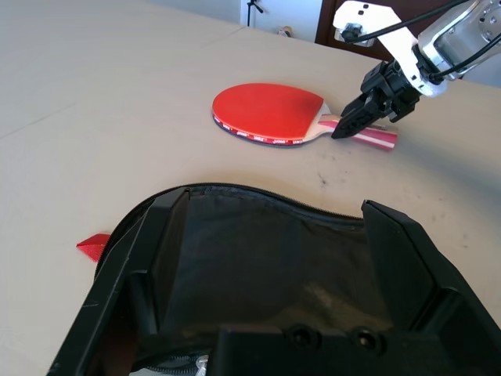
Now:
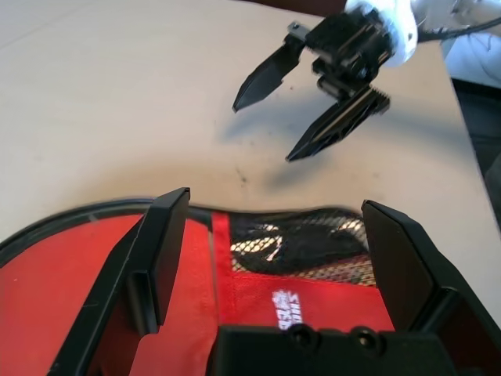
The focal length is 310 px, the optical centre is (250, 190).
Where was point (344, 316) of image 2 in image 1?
hidden
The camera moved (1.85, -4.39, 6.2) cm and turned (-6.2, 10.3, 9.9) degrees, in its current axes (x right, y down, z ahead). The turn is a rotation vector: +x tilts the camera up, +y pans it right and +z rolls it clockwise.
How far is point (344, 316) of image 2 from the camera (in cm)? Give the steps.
Match in image 1: hidden, so can't triangulate
Estimated depth ≈ 18.7 cm
